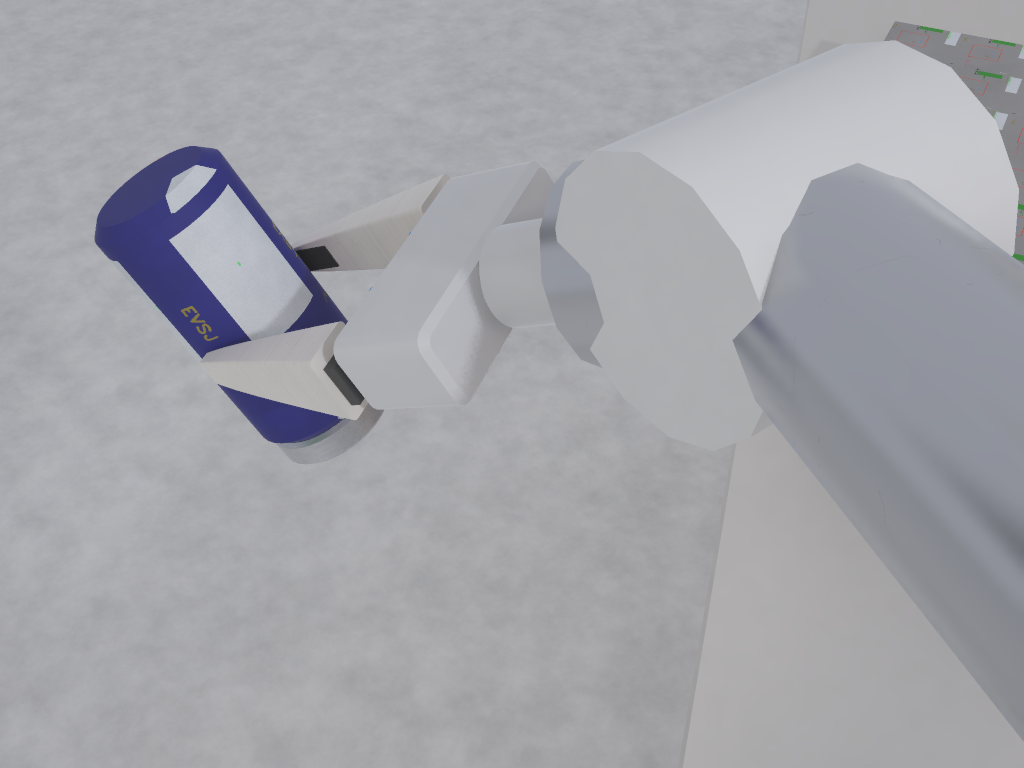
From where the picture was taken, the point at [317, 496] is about 1.866 metres away.
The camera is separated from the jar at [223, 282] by 0.524 metres.
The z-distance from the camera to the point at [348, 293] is 2.231 metres.
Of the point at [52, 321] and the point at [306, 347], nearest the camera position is the point at [306, 347].
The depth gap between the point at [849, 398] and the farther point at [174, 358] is 1.815 metres.
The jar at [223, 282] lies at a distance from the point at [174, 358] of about 1.650 metres.
